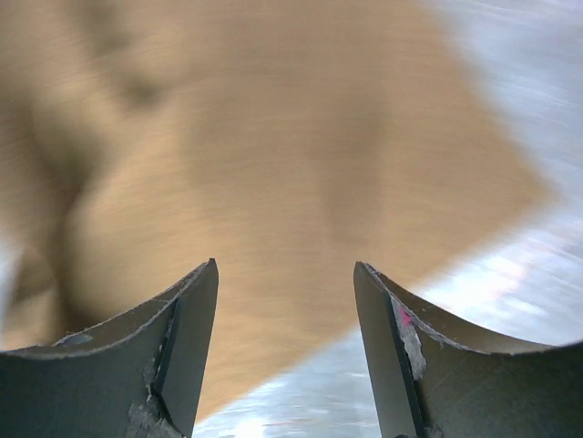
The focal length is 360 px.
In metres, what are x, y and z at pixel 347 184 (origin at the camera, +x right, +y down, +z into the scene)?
(0.038, -0.023, 0.237)

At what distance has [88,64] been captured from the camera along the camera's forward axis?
249 millimetres

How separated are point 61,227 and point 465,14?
0.317m

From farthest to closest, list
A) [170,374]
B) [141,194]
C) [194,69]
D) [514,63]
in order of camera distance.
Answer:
[141,194]
[194,69]
[514,63]
[170,374]

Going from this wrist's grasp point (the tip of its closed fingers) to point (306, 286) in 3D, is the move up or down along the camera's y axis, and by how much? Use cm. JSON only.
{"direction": "down", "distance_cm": 2.6}

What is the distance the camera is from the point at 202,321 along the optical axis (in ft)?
0.404

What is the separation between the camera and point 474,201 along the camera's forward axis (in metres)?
0.228

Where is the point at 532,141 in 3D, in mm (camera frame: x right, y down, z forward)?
(149, -48, 217)

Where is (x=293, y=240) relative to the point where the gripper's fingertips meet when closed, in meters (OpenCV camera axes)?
(0.005, -0.006, 0.100)

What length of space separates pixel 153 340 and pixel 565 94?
25.5 cm

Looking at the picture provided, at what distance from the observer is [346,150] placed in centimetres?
23.3

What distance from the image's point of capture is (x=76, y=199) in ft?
0.881

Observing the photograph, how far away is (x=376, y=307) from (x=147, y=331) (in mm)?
68

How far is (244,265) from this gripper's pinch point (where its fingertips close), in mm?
114

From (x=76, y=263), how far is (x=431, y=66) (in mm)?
293

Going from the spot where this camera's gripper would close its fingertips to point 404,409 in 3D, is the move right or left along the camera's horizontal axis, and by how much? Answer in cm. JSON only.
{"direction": "right", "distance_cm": 3.0}

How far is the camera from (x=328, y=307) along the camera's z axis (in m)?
0.255

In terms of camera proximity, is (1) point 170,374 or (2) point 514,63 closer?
(1) point 170,374

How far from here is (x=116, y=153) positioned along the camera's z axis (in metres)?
0.257

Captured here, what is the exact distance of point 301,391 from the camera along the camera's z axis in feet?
0.885

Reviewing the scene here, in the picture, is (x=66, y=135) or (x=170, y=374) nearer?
(x=170, y=374)

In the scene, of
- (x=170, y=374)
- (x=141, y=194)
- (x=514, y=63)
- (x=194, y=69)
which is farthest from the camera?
(x=141, y=194)

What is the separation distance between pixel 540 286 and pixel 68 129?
34.7cm

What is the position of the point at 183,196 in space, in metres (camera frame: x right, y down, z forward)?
(-0.076, -0.017, 0.256)

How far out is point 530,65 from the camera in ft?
0.687

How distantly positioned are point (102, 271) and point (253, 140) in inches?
6.23

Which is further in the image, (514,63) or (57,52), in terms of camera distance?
(57,52)
